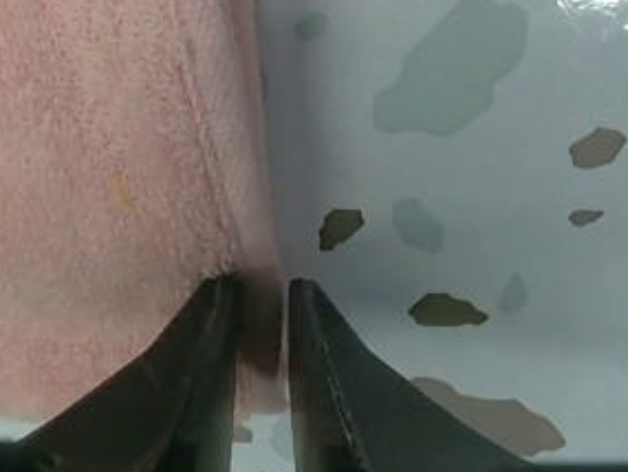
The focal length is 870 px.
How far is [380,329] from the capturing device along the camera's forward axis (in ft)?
0.533

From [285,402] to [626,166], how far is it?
0.255 feet

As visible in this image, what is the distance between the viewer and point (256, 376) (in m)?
0.164

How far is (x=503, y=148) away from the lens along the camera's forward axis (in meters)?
0.140

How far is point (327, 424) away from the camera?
3.43 inches

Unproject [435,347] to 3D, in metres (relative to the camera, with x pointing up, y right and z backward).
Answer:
(-0.020, 0.022, -0.163)

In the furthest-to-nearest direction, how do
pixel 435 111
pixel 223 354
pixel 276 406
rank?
pixel 276 406
pixel 435 111
pixel 223 354

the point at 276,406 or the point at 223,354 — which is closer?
the point at 223,354

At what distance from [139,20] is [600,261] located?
0.085 meters

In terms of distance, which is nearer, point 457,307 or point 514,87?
point 514,87

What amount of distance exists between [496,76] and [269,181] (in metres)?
0.040

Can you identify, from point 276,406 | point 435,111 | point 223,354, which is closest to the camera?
point 223,354

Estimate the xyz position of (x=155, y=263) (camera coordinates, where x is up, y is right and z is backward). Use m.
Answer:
(-0.005, -0.028, -0.153)

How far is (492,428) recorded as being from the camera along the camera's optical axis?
17.2 centimetres

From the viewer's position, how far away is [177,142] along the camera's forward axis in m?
0.140

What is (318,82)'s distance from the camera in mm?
138

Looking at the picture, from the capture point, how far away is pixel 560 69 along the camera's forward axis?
0.131 meters

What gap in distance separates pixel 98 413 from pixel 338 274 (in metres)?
0.076

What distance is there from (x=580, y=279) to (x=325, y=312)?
0.166 ft

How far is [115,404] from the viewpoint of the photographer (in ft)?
0.295

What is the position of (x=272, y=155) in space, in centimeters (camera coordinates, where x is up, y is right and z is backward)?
(1.4, -0.7, -14.6)

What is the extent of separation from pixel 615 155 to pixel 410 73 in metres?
0.035
